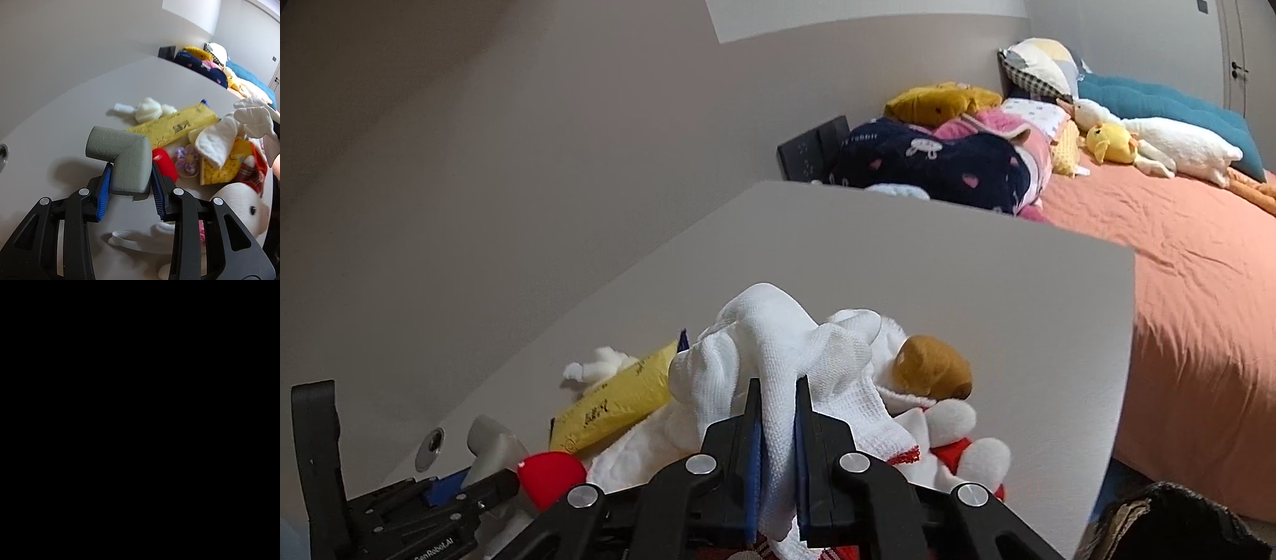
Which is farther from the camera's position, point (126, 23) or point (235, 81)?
point (235, 81)

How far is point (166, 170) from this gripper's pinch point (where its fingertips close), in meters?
0.035

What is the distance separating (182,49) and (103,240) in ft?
2.997

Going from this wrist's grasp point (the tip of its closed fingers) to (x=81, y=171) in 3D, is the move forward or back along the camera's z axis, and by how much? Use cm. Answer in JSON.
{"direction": "forward", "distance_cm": 2.2}

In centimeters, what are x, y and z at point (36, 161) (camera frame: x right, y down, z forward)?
(-14.6, 3.1, 14.6)

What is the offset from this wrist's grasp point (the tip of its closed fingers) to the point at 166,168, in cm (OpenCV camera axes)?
(3.5, -0.3, 0.3)

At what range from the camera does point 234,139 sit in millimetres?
167

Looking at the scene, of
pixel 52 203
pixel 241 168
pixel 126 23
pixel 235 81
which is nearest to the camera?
pixel 52 203

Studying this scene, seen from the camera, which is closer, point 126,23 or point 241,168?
point 241,168

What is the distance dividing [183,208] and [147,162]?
0.174ft

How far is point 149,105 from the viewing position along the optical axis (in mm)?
204

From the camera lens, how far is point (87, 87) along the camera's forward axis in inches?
10.47

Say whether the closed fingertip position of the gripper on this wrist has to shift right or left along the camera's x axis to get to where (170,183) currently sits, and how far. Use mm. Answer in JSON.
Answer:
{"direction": "right", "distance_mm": 30}

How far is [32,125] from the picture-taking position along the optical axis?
0.182m

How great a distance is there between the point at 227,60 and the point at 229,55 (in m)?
0.810

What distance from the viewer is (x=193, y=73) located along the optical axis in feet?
1.319

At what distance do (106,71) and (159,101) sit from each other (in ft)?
0.577

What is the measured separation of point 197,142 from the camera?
0.158 metres

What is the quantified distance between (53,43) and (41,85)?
0.272 feet

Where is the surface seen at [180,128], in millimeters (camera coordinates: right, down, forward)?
(54, -15, 171)

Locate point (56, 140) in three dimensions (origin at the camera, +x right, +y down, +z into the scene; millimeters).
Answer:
(-126, 1, 174)

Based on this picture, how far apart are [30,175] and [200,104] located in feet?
0.901

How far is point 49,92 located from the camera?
0.207m

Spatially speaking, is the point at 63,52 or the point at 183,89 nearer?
the point at 63,52

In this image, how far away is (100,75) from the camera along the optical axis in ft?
1.003

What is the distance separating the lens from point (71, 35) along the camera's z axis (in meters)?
0.167

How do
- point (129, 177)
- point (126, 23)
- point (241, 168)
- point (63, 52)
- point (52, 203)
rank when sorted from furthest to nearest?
point (126, 23), point (63, 52), point (241, 168), point (129, 177), point (52, 203)
